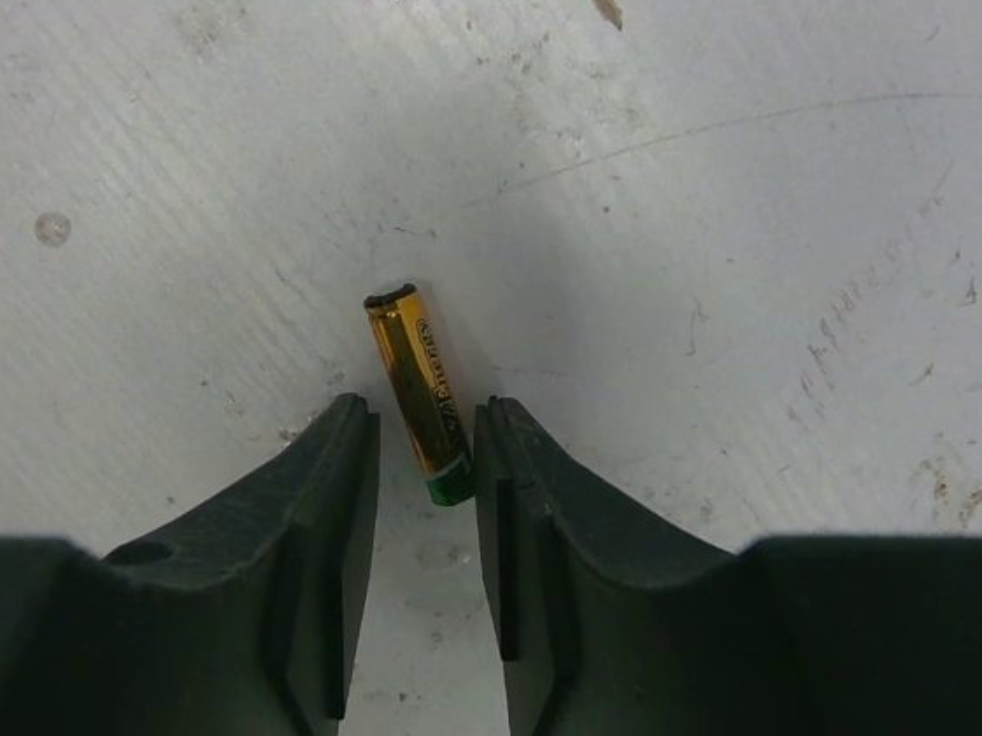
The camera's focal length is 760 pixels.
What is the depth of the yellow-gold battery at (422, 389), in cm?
15.3
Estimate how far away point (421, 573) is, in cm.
15.9
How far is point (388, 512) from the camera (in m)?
0.16
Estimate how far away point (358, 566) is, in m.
0.12
